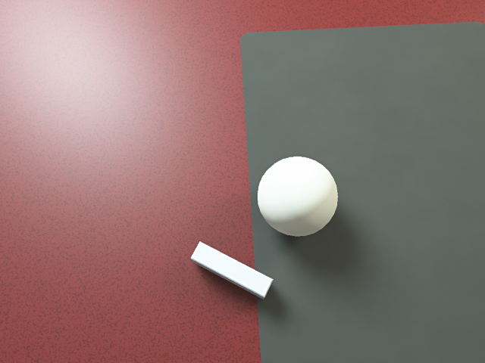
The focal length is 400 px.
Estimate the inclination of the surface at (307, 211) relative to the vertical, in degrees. about 53°
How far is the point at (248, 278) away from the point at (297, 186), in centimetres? about 7.2 centimetres
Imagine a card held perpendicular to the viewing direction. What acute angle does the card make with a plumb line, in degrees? about 71°
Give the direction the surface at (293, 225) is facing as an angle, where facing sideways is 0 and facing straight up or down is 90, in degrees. about 27°
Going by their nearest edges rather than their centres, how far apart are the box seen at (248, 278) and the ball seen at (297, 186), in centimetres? about 3.1 centimetres
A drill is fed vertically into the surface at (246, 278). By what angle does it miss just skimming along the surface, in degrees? about 90°
